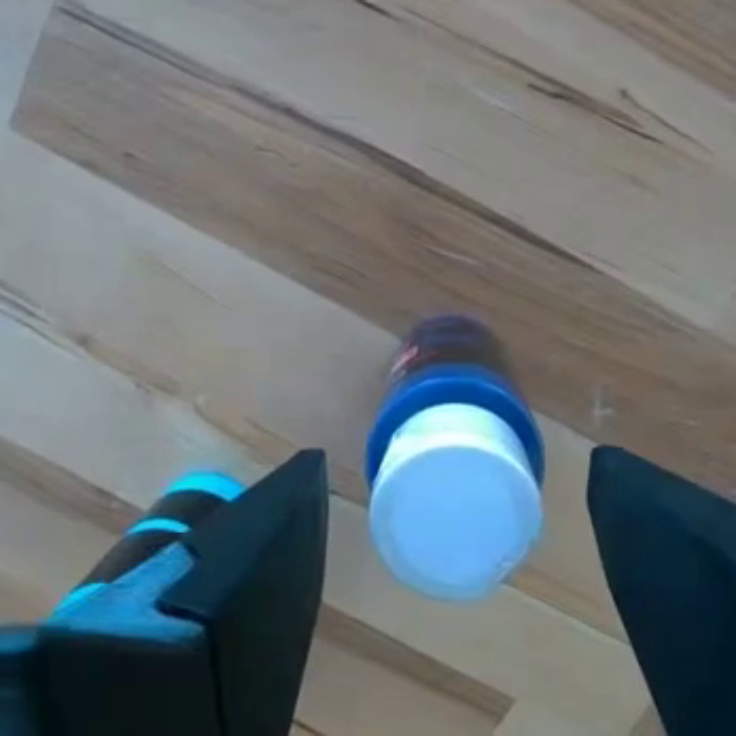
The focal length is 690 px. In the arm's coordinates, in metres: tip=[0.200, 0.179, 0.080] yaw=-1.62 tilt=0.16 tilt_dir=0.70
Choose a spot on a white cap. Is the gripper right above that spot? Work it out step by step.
White cap: pixel (454, 482)
Spot straight below the gripper: (473, 472)
Gap right in the picture: about -0.003 m
Gap up in the picture: about 0.001 m
Picture right, in the arm's axes = (cos(yaw), sin(yaw)) = (cos(-1.62), sin(-1.62)) = (-0.049, -0.999)
Picture up, in the arm's axes = (-sin(yaw), cos(yaw)) = (0.999, -0.049)
Move = gap right * picture right + gap up * picture up = -0.003 * (-0.049, -0.999) + 0.001 * (0.999, -0.049) = (0.001, 0.003) m
Goal = tip + move = (0.200, 0.179) + (0.001, 0.003) = (0.201, 0.182) m
Distance to move = sqrt(0.001^2 + 0.003^2) = 0.003 m
Lined up (within 0.02 m)? 0.003 < 0.02, so yes
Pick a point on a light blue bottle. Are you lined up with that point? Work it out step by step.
Light blue bottle: pixel (185, 505)
Spot straight below the gripper: (473, 472)
Gap right in the picture: about -0.080 m
Gap up in the picture: about -0.042 m
Picture right, in the arm's axes = (cos(yaw), sin(yaw)) = (cos(-1.62), sin(-1.62)) = (-0.049, -0.999)
Picture up, in the arm's axes = (-sin(yaw), cos(yaw)) = (0.999, -0.049)
Move = gap right * picture right + gap up * picture up = -0.080 * (-0.049, -0.999) + (-0.042) * (0.999, -0.049) = (-0.038, 0.082) m
Goal = tip + move = (0.200, 0.179) + (-0.038, 0.082) = (0.162, 0.261) m
Distance to move = sqrt((-0.038)^2 + 0.082^2) = 0.090 m
Lined up (within 0.02 m)? 0.090 >= 0.02, so no
